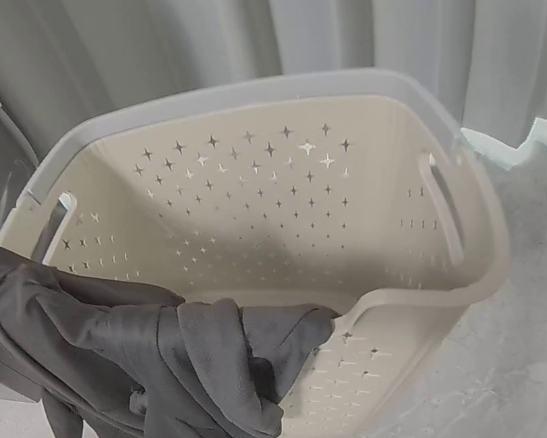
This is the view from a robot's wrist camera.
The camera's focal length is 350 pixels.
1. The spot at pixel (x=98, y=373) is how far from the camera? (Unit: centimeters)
24.2 centimeters
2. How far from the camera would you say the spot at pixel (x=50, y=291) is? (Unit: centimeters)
20.2 centimeters
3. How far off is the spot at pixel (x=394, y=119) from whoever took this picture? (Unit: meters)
0.361 meters
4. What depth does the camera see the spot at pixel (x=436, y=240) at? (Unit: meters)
0.305 meters
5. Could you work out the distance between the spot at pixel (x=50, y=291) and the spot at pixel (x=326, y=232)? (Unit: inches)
14.7 inches
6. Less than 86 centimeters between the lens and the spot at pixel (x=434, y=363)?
yes
